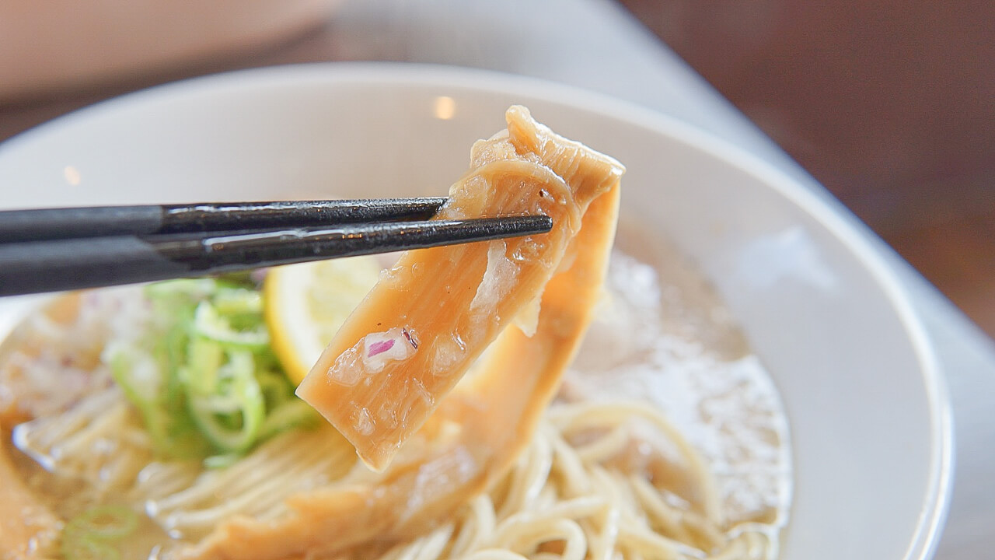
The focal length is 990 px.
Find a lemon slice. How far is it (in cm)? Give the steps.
Position in the image: (312, 306)
Opposite edges: (274, 351), (361, 256)
Apparent span = √((361 - 274)² + (351 - 256)²) = 129 px
True span ≈ 2.8 cm
Depth = focal length × true span / apparent span = 990 × 2.8 / 129 = 21.5 cm
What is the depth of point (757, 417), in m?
0.217
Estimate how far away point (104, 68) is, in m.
0.295
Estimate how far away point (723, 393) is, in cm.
22.4
